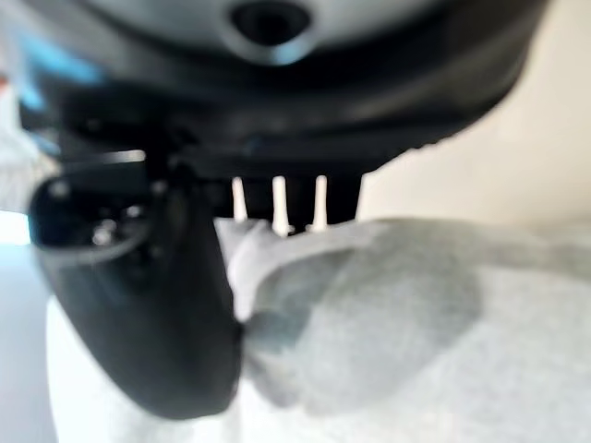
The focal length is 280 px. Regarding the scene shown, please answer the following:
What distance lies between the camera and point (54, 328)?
13.3 centimetres

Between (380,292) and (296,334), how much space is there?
35 mm

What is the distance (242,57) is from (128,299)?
5.4cm

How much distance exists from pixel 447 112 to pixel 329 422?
0.340 ft

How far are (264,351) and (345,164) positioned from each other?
7.0cm

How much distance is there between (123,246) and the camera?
5.7cm

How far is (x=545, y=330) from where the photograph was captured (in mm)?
94

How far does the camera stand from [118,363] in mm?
73

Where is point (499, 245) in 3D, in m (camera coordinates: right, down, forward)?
(0.084, 0.005, 0.114)

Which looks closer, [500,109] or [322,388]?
[322,388]

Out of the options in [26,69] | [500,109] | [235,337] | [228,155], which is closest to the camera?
[26,69]

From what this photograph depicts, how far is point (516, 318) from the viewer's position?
9.8 cm

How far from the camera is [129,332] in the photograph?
0.067m

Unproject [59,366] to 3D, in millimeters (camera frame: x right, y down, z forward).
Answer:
(-110, 63, 129)

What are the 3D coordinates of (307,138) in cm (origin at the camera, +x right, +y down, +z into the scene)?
(0.3, -2.1, 6.2)

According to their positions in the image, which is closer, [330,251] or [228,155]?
[228,155]

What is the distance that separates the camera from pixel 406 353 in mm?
98

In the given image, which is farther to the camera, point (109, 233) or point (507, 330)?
point (507, 330)

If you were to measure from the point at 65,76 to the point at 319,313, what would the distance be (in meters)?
0.091

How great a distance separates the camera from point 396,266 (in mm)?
106

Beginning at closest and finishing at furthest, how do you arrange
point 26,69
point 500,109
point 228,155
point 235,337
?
point 26,69, point 228,155, point 235,337, point 500,109

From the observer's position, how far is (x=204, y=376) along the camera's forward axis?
0.286 ft

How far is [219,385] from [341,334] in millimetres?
45
